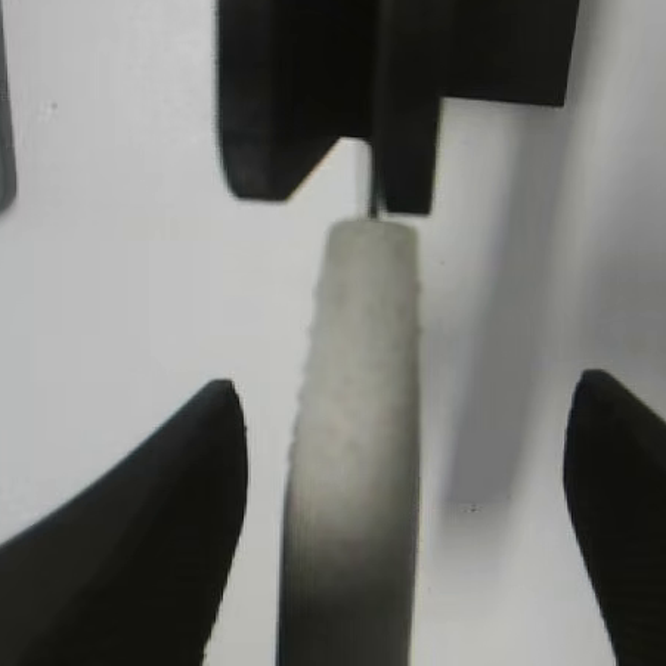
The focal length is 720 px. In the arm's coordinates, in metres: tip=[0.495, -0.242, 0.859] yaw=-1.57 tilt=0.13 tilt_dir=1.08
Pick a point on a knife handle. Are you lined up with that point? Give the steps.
Knife handle: at (355, 443)
Where the gripper would land: (407, 435)
Error right in the picture ~ -0.002 m
Error up in the picture ~ 0.023 m
Picture right, in the arm's axes = (cos(yaw), sin(yaw)) = (cos(-1.57), sin(-1.57)) = (0.001, -1.000)
Picture up, in the arm's axes = (-sin(yaw), cos(yaw)) = (1.000, 0.001)
Move = error right * picture right + error up * picture up = -0.002 * (0.001, -1.000) + 0.023 * (1.000, 0.001) = (0.023, 0.002) m
Target = tip + move = (0.495, -0.242) + (0.023, 0.002) = (0.518, -0.240) m
Length of the move = sqrt(0.023**2 + 0.002**2) = 0.023 m
Lined up (within 0.02 m)? 0.023 >= 0.02, so no
